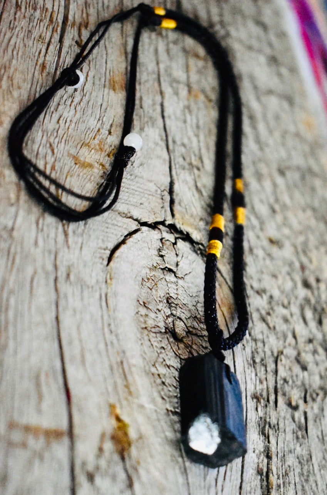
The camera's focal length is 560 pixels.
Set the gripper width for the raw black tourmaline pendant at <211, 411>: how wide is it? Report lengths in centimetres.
1.8 cm.
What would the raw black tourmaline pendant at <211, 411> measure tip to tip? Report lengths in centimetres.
3.3 cm.
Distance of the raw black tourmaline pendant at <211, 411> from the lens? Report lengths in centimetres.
16.3 cm.
